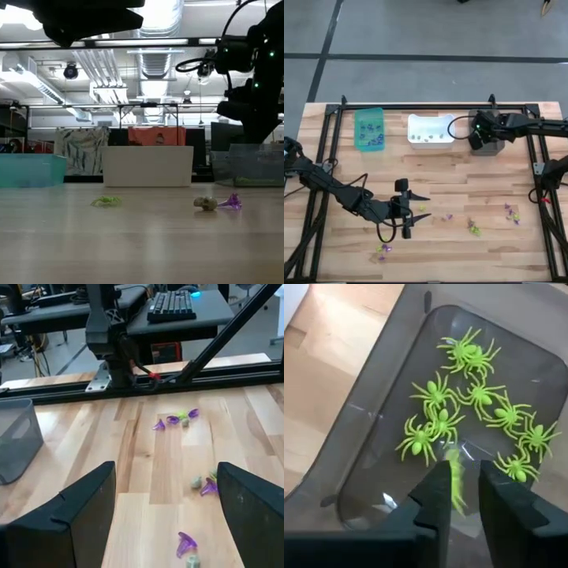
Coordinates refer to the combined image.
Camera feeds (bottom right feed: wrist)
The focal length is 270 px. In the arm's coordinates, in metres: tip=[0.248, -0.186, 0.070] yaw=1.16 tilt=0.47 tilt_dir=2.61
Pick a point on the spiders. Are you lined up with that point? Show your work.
Spiders: pixel (510, 415)
Where the gripper would land: (453, 470)
Error right in the image ≈ 0.040 m
Error up in the image ≈ 0.037 m
Image right, in the arm's axes = (cos(yaw), sin(yaw)) = (cos(1.16), sin(1.16)) = (0.399, 0.917)
Image up, in the arm's axes = (-sin(yaw), cos(yaw)) = (-0.917, 0.399)
Move = error right × image right + error up × image up = 0.040 × (0.399, 0.917) + 0.037 × (-0.917, 0.399) = (-0.018, 0.051) m
Target = tip + move = (0.248, -0.186) + (-0.018, 0.051) = (0.230, -0.135) m
Length of the move = √((-0.018)² + 0.051²) = 0.054 m
Lined up (within 0.02 m)? 0.054 ≥ 0.02, so no
